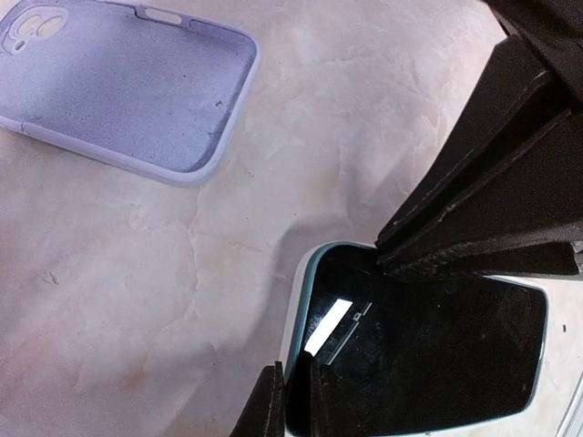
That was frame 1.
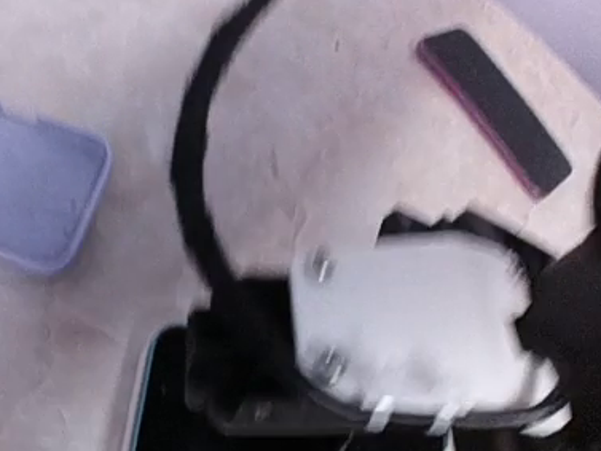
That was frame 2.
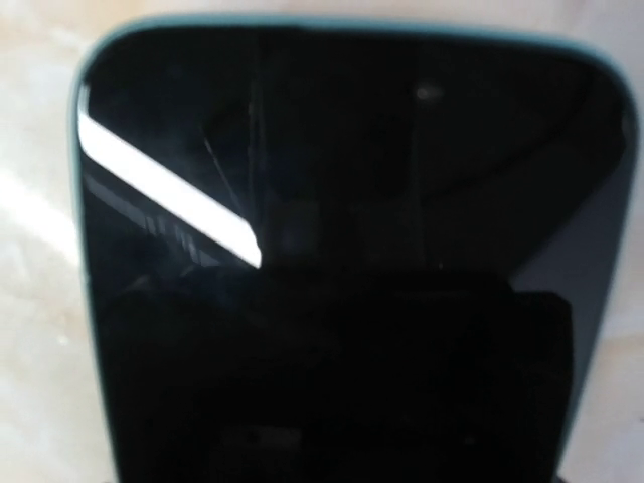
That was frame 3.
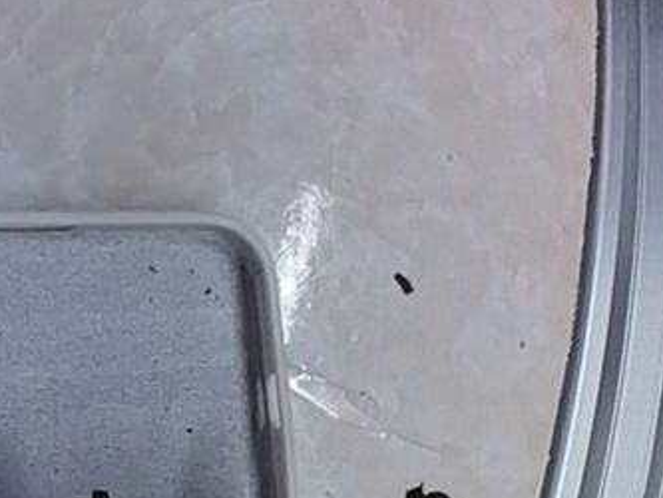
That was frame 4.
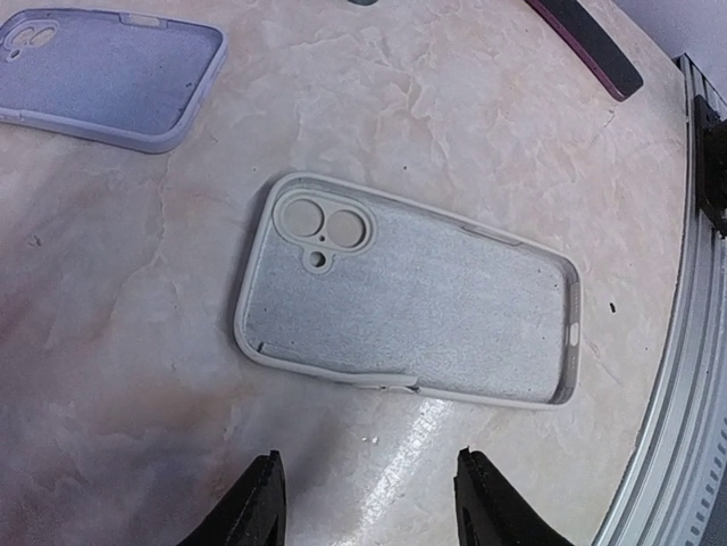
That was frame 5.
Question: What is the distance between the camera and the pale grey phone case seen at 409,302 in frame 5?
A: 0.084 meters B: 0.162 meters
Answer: B: 0.162 meters

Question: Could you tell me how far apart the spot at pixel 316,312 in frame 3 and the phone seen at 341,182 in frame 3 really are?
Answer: 0.026 meters

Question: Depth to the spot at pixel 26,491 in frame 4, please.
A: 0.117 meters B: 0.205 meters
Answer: A: 0.117 meters

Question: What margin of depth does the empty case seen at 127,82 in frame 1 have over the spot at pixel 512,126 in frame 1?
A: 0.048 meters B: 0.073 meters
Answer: A: 0.048 meters

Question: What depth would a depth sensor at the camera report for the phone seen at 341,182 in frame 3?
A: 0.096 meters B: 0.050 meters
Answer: A: 0.096 meters

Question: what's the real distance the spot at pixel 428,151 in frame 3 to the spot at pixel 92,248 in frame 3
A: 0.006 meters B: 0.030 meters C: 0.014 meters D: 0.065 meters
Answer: D: 0.065 meters

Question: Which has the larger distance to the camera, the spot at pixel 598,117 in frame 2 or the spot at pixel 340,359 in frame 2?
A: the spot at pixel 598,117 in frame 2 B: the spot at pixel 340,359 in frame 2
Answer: A: the spot at pixel 598,117 in frame 2

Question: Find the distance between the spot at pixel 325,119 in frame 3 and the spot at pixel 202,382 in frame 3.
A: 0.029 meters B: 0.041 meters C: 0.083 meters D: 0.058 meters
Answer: D: 0.058 meters

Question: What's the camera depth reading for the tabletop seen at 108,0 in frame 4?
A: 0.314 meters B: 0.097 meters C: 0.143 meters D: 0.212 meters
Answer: C: 0.143 meters

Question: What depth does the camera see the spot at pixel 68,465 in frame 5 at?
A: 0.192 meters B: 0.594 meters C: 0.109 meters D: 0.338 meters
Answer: C: 0.109 meters

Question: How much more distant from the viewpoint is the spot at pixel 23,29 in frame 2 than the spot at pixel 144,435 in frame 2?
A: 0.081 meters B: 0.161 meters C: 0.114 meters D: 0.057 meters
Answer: A: 0.081 meters

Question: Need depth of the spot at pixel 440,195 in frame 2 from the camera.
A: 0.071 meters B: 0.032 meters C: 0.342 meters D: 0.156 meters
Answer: C: 0.342 meters

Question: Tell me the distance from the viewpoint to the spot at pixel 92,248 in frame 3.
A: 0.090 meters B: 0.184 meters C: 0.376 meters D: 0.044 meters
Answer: A: 0.090 meters

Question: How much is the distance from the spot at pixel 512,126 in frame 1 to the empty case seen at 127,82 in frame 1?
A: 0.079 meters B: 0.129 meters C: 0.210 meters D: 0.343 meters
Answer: B: 0.129 meters

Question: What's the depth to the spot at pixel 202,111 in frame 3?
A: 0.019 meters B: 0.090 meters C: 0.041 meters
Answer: B: 0.090 meters

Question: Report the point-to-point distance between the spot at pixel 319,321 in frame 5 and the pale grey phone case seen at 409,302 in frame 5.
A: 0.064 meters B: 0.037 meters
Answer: B: 0.037 meters

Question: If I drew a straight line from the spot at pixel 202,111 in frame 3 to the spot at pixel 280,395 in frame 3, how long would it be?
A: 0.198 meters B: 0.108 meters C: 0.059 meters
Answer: C: 0.059 meters

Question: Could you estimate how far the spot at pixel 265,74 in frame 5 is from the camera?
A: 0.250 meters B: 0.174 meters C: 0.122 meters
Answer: B: 0.174 meters

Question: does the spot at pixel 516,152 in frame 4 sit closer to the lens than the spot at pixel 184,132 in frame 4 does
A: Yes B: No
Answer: B: No

